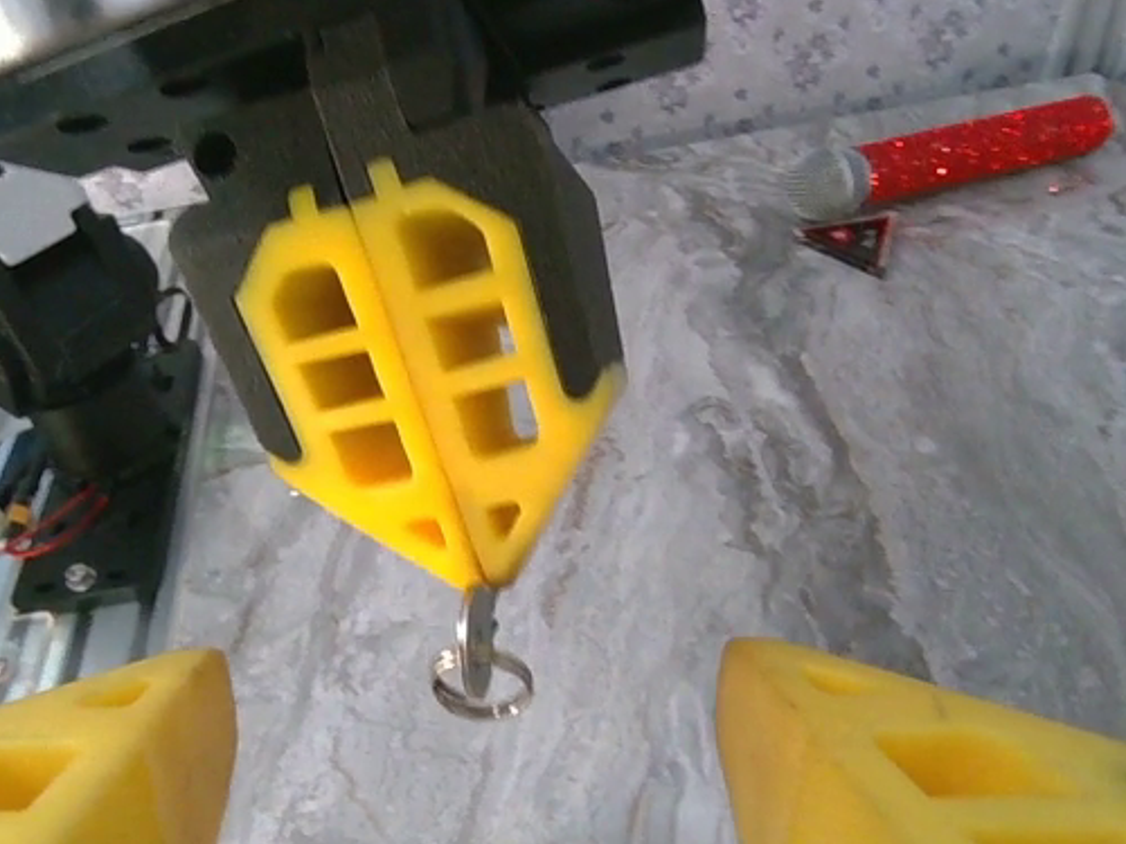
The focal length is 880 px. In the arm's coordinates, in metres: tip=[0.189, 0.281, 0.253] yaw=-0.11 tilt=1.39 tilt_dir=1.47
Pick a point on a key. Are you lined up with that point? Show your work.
Key: pixel (474, 620)
Going straight down, the gripper lands: below the picture
Error right in the picture ≈ -0.002 m
Error up in the picture ≈ 0.023 m
Picture right, in the arm's axes = (cos(yaw), sin(yaw)) = (cos(-0.11), sin(-0.11)) = (0.994, -0.110)
Picture up, in the arm's axes = (-sin(yaw), cos(yaw)) = (0.110, 0.994)
Move = error right × picture right + error up × picture up = -0.002 × (0.994, -0.110) + 0.023 × (0.110, 0.994) = (0.001, 0.023) m
New position = tip + move = (0.189, 0.281) + (0.001, 0.023) = (0.190, 0.304) m
Length of the move = √(0.001² + 0.023²) = 0.023 m
Lined up (within 0.02 m)? 0.023 ≥ 0.02, so no
